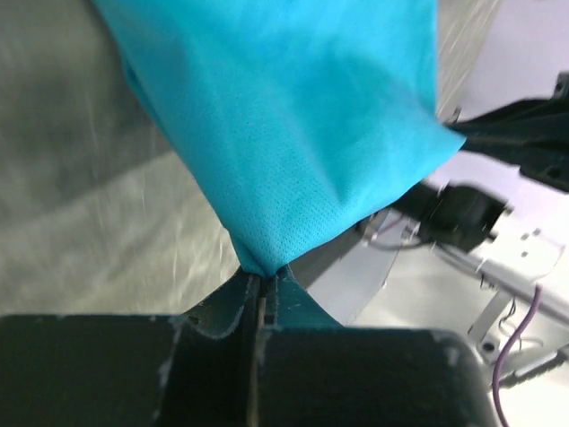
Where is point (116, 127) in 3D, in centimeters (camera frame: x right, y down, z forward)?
(-7.3, -3.7, 15.1)

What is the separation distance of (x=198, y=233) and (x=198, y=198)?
1.13 inches

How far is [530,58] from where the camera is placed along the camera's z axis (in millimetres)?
594

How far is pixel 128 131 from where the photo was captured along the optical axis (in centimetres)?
15.7

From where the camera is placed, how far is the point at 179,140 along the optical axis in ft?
0.41

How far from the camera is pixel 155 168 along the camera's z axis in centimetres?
17.9

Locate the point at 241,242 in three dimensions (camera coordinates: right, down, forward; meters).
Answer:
(-0.015, 0.010, 0.124)

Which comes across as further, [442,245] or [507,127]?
[442,245]

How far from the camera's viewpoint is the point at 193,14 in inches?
5.43

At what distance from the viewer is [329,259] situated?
488 mm

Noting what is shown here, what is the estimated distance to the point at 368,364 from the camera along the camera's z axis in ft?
0.10

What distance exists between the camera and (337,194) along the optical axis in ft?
0.49

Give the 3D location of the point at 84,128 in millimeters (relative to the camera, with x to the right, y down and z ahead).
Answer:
(-81, -34, 141)

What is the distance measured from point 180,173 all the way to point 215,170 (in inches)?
3.11

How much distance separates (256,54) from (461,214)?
0.39m

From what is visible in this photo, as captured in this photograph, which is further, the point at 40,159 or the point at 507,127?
the point at 507,127

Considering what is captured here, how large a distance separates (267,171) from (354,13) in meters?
0.13

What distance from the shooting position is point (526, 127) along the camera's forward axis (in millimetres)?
222

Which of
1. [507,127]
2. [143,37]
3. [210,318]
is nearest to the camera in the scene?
[210,318]

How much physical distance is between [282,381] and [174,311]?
0.812 ft

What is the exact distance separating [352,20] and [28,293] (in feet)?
0.72

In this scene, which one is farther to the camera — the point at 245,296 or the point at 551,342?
the point at 551,342

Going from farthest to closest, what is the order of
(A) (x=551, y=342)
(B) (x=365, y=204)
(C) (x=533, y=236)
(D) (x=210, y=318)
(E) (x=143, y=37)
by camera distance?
(A) (x=551, y=342)
(C) (x=533, y=236)
(B) (x=365, y=204)
(E) (x=143, y=37)
(D) (x=210, y=318)
